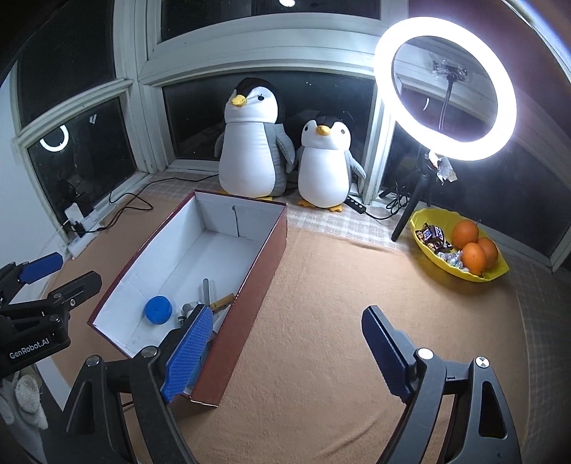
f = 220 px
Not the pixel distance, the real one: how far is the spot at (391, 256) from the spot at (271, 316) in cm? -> approximately 26.9 cm
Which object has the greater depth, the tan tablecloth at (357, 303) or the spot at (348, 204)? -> the spot at (348, 204)
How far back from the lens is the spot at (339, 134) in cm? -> approximately 39.7 cm
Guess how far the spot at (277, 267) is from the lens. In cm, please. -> approximately 39.4 cm
